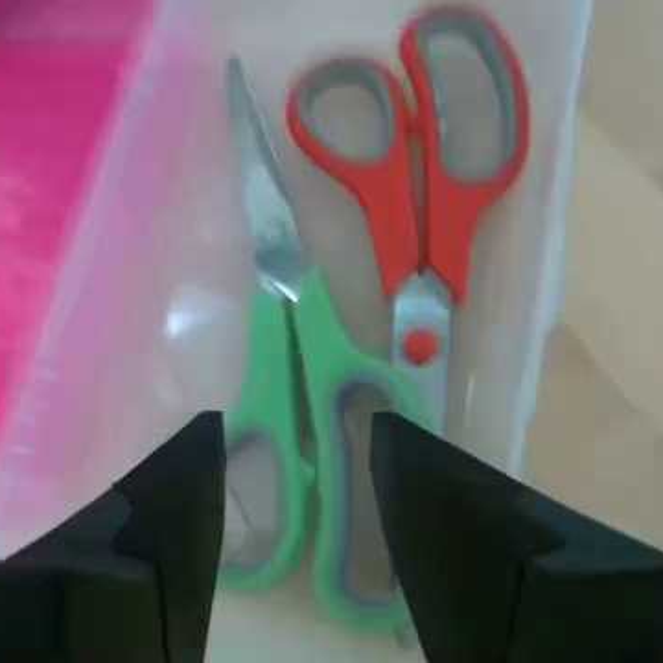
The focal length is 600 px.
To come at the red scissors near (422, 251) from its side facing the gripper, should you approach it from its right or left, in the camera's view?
left
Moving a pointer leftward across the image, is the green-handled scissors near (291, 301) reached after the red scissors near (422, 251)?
yes
